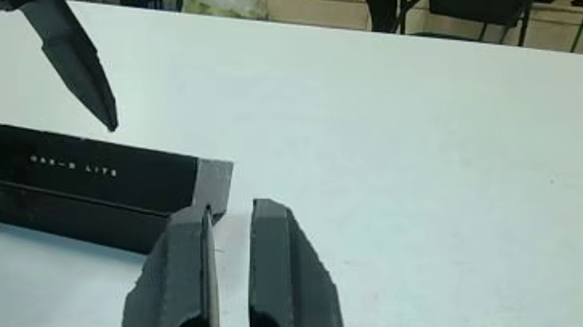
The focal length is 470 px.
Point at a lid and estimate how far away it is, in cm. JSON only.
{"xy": [98, 188], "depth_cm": 21.4}
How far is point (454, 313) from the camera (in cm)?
19.4
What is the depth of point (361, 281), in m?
0.207
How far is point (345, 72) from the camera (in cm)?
48.3
